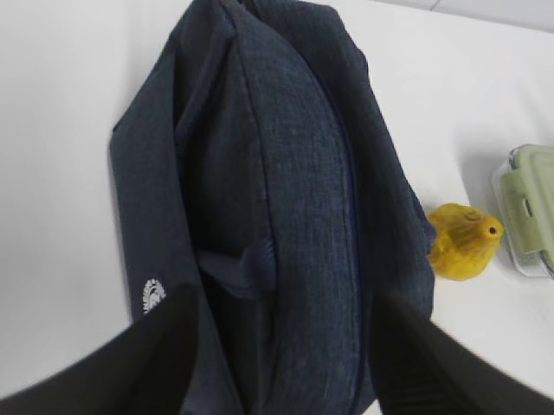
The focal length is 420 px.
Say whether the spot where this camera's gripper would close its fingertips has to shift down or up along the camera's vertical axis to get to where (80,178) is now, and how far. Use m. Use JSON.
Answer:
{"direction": "up", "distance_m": 0.047}

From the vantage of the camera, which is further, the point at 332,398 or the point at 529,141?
the point at 529,141

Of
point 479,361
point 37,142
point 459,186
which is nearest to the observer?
point 479,361

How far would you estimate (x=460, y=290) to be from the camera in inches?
16.18

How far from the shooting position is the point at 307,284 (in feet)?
0.498

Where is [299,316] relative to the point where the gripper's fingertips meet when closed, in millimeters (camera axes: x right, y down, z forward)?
(5, 8, 31)

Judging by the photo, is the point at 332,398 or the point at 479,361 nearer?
the point at 479,361

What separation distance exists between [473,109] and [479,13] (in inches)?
7.67

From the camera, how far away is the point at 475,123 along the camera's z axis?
0.528 m

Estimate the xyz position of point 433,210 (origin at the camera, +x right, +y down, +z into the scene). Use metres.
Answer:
(0.160, 0.017, 0.438)

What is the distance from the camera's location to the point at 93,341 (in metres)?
0.283

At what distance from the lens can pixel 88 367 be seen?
74 millimetres

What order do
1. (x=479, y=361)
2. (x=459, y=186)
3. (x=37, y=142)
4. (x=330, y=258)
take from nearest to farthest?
(x=479, y=361) → (x=330, y=258) → (x=37, y=142) → (x=459, y=186)

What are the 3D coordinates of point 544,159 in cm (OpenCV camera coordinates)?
(28.1, -3.6, 45.3)

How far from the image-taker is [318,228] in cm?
15.7

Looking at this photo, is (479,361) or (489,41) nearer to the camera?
(479,361)

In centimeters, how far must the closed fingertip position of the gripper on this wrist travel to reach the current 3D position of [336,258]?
4.3

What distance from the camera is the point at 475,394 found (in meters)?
0.069

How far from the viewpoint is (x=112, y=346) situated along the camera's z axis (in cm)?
8.3

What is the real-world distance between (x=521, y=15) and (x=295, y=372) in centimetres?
71.5

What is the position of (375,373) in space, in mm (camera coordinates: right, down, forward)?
(25, 46, 109)

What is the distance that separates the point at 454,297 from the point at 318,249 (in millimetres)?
303

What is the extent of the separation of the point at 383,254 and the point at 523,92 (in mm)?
541

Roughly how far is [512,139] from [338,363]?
492 millimetres

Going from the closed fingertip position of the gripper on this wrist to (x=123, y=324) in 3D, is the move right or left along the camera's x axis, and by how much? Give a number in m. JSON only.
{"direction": "left", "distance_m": 0.108}

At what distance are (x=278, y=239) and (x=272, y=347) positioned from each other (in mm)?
39

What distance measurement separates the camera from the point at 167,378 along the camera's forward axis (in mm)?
85
